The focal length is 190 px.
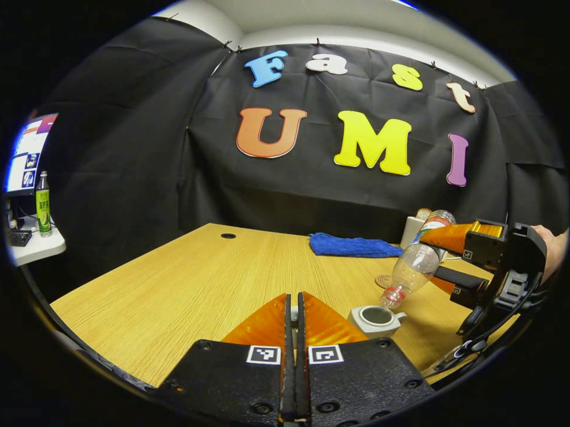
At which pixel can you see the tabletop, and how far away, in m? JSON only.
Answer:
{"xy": [184, 284], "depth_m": 0.286}

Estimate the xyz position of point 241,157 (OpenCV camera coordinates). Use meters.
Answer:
(-0.197, -0.285, 0.802)

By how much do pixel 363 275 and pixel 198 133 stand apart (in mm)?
962

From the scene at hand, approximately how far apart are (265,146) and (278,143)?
2.35 inches

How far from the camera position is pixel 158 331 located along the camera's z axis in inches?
5.95

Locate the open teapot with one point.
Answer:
[375, 321]

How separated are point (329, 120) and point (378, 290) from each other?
79.0 cm

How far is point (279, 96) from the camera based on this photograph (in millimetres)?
792

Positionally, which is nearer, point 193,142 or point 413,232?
point 413,232

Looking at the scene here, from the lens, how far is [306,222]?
786 millimetres

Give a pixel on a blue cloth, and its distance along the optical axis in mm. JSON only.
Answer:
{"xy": [354, 245], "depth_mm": 611}

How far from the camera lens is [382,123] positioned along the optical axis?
69.9 centimetres

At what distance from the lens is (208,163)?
0.816m

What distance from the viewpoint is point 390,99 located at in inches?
26.65

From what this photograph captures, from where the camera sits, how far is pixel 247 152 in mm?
799

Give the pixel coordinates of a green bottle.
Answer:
[42, 205]

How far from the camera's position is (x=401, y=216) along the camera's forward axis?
0.718 m

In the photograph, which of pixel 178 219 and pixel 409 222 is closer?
pixel 409 222

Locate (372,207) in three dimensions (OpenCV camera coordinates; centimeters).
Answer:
(36.5, -2.9, 73.3)

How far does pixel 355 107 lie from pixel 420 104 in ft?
1.266

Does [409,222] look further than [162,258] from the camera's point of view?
Yes

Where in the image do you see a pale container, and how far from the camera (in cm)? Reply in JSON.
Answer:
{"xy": [412, 231], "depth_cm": 62.4}
